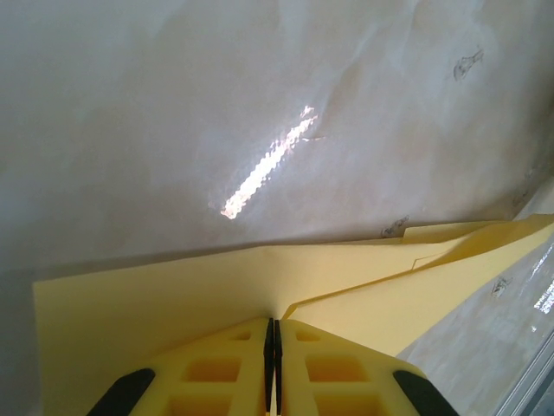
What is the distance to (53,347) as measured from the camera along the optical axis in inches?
2.58

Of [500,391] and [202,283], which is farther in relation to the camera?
[500,391]

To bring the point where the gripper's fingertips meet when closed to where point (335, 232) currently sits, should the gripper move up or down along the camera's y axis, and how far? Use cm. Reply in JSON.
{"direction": "up", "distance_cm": 2.8}

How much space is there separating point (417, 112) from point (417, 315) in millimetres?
71

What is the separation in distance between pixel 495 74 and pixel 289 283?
0.096 metres

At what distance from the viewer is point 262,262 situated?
0.271 ft

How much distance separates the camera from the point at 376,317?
110 mm

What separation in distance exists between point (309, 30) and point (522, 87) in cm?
9.5

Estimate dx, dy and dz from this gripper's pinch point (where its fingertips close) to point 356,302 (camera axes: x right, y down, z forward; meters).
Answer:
(0.025, -0.007, 0.008)

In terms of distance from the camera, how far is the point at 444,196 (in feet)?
0.382

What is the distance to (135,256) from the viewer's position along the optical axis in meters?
0.069

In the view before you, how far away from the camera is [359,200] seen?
0.096 m

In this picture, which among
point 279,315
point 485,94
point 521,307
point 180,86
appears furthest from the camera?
point 521,307

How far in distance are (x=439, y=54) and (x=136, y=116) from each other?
0.273 feet

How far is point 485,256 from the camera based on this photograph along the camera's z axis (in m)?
0.121

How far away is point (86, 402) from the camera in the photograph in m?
0.072

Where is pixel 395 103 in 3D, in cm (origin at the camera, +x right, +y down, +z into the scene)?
(3.4, -2.9, 9.2)

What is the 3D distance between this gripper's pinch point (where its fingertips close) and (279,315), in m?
0.007

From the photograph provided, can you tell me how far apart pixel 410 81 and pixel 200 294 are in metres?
0.078

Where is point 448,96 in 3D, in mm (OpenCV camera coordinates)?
(54, -34, 102)

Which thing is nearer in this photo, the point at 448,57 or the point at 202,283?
the point at 202,283

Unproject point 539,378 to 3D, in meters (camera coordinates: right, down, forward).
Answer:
(0.195, 0.121, 0.245)

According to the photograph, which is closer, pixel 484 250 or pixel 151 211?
pixel 151 211

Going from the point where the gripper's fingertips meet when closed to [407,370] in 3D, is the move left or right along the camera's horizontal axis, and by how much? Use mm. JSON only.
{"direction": "right", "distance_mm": 25}

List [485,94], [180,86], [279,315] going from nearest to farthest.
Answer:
1. [180,86]
2. [279,315]
3. [485,94]

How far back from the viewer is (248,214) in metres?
0.079
